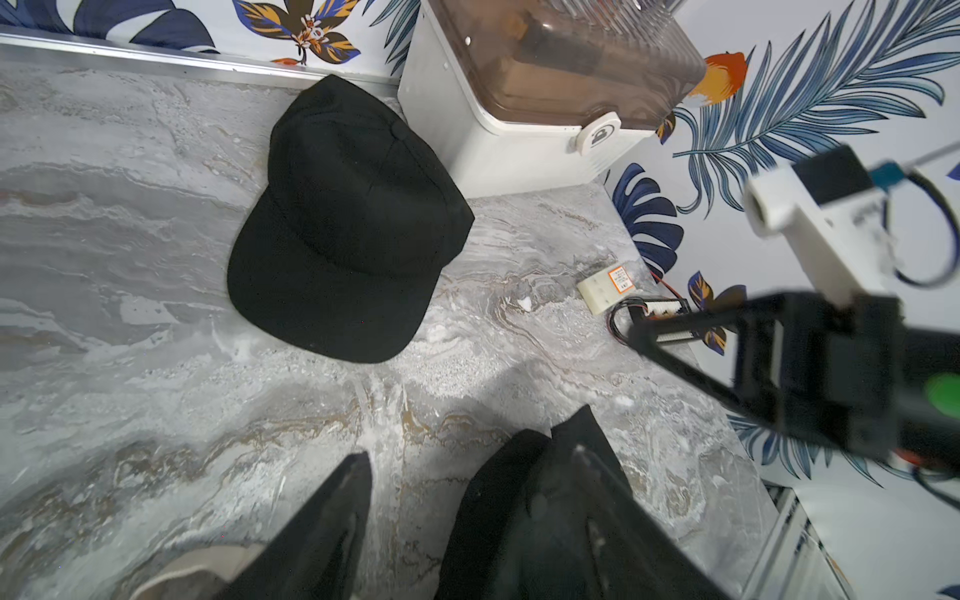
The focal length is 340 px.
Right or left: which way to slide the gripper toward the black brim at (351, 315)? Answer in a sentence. Aligning the TCP with the black brim requires a shift to the left.
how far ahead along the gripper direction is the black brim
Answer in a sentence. Projected onto the approach axis, the distance from the fingertips to the black brim comes to 19.2 centimetres.
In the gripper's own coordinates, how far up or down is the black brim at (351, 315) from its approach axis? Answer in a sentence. The gripper's vertical error to the black brim at (351, 315), expressed in its own frame, is 7.0 centimetres down.
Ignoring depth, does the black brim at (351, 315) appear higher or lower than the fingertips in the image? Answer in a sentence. The black brim at (351, 315) is higher in the image.
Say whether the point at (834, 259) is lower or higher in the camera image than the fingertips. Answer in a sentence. The point at (834, 259) is higher in the camera image.
